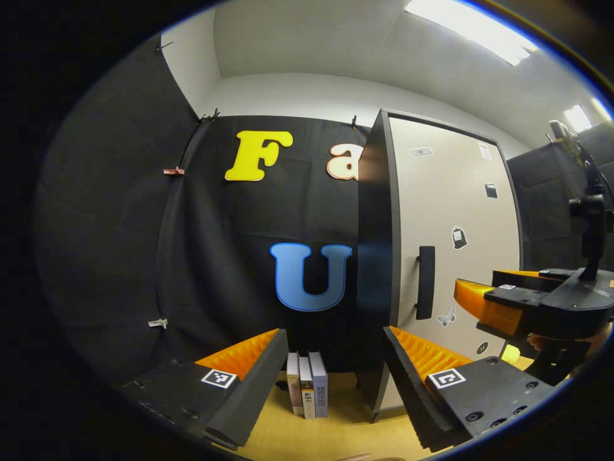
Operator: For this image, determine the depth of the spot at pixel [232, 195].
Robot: 0.802 meters
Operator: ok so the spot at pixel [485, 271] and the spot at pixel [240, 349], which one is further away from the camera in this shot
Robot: the spot at pixel [485, 271]
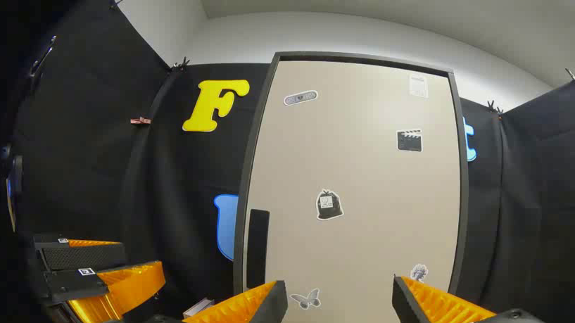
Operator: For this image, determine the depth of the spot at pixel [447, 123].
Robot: 0.307 meters
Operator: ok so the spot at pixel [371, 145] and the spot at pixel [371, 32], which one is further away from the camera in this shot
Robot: the spot at pixel [371, 32]
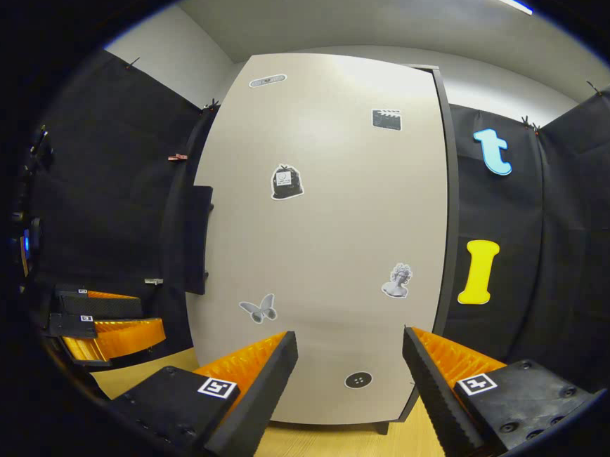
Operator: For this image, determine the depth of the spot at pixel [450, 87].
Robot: 0.867 meters
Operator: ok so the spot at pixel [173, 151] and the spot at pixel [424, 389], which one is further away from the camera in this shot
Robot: the spot at pixel [173, 151]
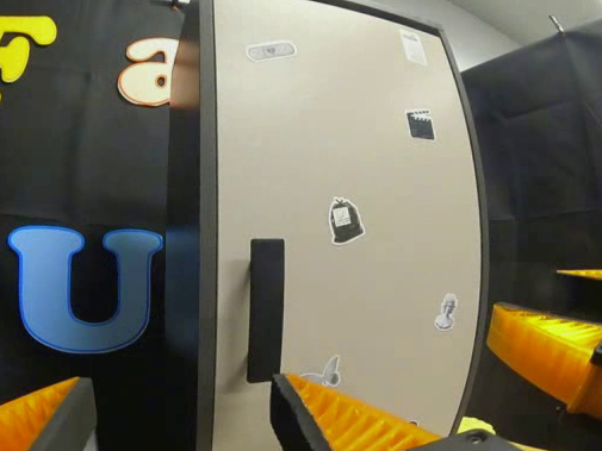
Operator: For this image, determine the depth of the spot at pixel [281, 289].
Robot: 0.326 meters
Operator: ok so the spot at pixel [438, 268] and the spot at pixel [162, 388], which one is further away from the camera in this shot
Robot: the spot at pixel [162, 388]
